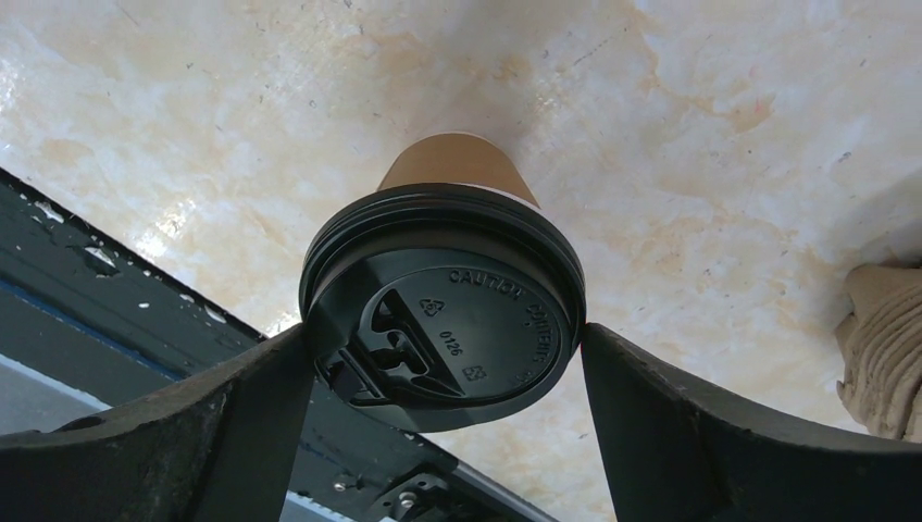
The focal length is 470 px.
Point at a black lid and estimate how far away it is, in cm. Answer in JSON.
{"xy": [443, 296], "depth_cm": 13.0}
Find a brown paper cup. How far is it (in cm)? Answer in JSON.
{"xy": [449, 158], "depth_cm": 17.8}
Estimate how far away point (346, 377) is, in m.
0.147
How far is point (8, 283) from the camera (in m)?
0.257
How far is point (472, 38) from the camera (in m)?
0.196
